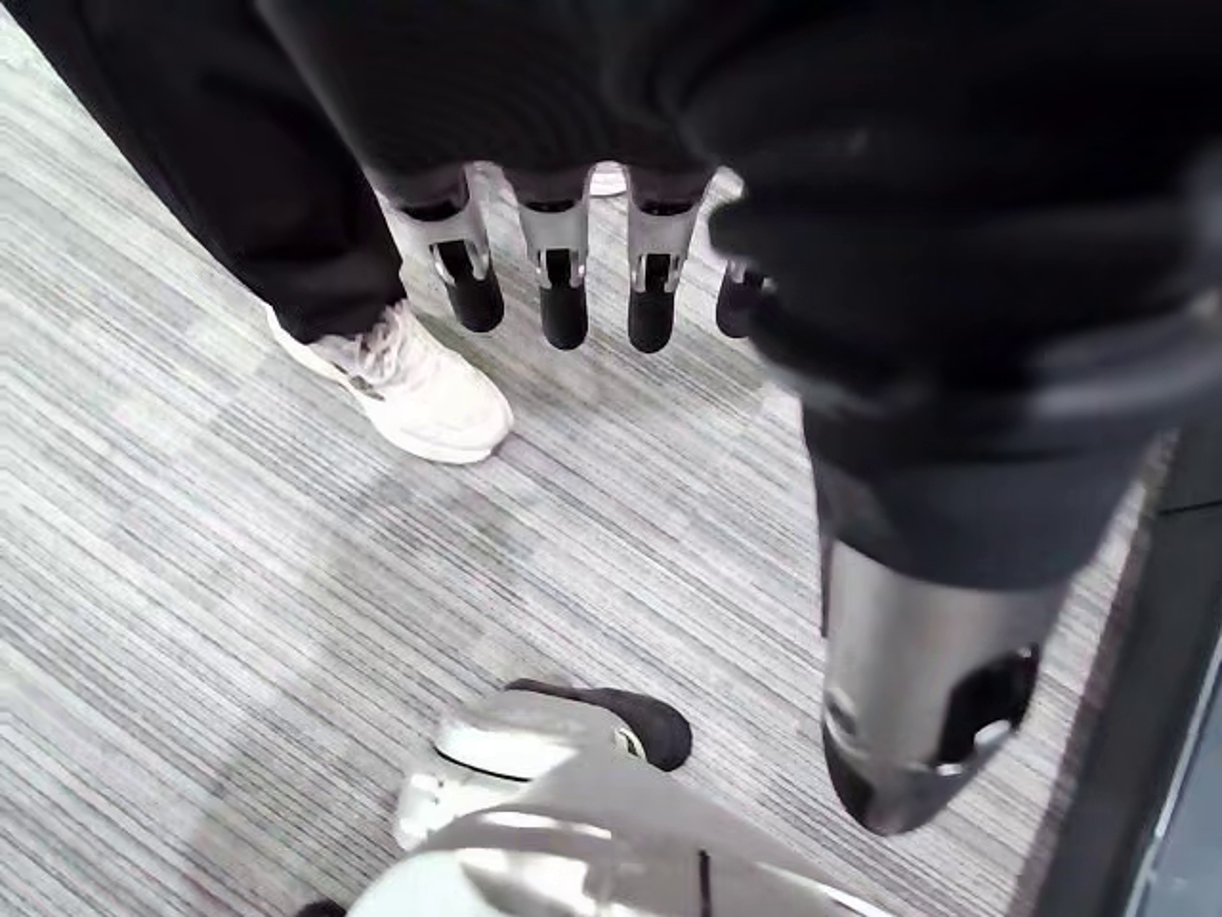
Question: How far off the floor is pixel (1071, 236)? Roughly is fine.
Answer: 55 centimetres

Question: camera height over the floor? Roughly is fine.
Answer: 59 centimetres

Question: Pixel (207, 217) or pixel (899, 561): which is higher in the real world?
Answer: pixel (899, 561)

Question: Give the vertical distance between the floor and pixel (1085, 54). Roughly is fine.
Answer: 56 centimetres

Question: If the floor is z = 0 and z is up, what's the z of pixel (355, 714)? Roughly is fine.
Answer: 0 centimetres

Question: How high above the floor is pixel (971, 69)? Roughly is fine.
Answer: 55 centimetres

